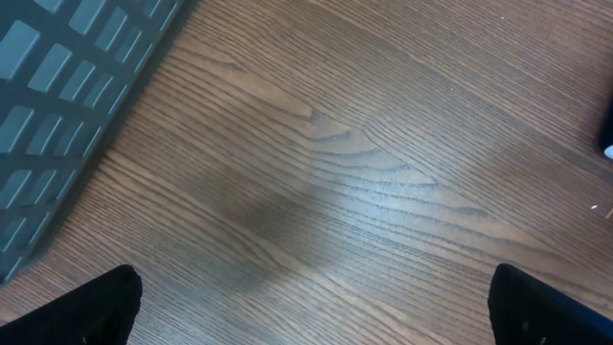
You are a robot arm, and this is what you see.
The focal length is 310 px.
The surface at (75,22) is 12.5 centimeters above the table.
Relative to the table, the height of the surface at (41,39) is 13.7 centimeters.
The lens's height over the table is 28.5 centimeters.
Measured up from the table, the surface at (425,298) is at 0.0 centimeters.
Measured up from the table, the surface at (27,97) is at 12.6 centimeters.
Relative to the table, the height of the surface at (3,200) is 10.2 centimeters.
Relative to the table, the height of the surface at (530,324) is 20.9 centimeters.
